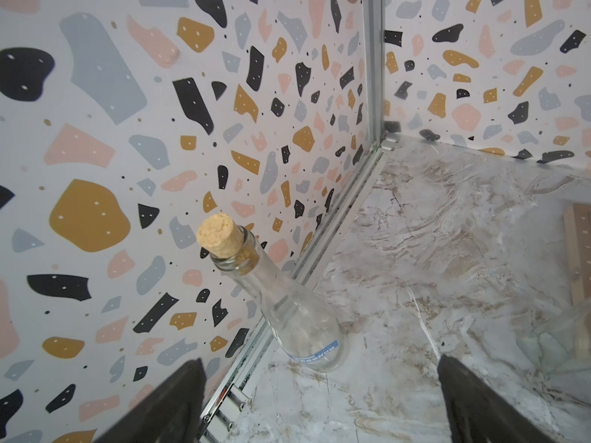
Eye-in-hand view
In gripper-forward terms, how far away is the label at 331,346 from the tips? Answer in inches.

Approx. 5.2 inches.

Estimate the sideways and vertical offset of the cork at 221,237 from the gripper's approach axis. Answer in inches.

Move the gripper 2.1 inches left and 1.0 inches up.

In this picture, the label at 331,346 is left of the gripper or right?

Going by the photo, right.

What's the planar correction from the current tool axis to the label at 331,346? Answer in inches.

Shift 0.5 inches right and 5.8 inches down.

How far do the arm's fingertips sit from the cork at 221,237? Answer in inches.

Something like 3.2 inches.

